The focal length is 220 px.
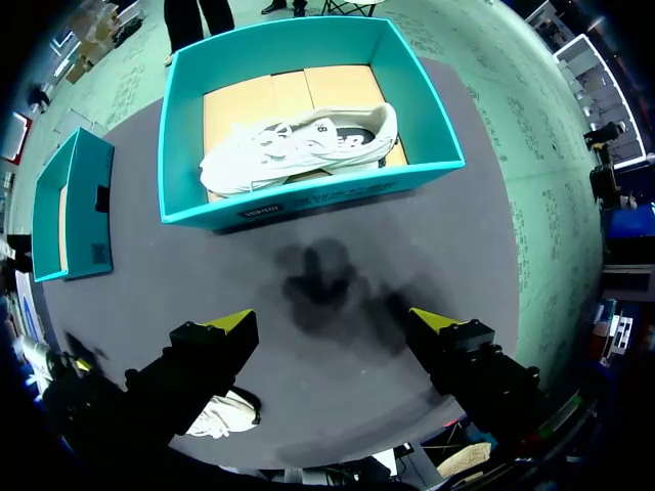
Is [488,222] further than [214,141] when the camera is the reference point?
Yes

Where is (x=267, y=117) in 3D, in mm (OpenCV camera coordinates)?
(-114, -210, 330)

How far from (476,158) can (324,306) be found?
0.448 meters

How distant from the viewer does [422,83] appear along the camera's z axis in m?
0.238

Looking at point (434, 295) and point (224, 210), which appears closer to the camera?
point (224, 210)

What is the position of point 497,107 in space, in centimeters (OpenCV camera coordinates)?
(161.5, -124.9, 136.8)

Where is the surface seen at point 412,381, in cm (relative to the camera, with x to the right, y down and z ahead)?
(16.6, 29.9, 35.1)

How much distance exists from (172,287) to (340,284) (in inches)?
12.00

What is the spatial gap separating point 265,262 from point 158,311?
10.04 inches

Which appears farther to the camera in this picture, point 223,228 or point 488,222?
point 488,222

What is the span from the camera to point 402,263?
35.6cm

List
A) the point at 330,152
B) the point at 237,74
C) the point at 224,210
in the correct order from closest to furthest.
1. the point at 224,210
2. the point at 330,152
3. the point at 237,74

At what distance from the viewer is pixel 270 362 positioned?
323mm

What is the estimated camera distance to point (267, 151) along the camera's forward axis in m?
0.234

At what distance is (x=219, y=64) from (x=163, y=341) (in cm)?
53.2

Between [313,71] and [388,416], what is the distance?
0.745 m

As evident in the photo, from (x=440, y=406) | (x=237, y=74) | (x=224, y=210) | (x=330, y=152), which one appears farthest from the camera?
(x=440, y=406)

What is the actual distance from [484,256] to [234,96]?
0.602 meters

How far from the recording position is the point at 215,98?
31.7 centimetres

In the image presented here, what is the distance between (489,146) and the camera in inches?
15.70

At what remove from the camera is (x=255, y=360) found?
32.0cm

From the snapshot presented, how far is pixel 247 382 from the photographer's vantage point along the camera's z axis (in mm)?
314

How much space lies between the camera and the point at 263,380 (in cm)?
31.9
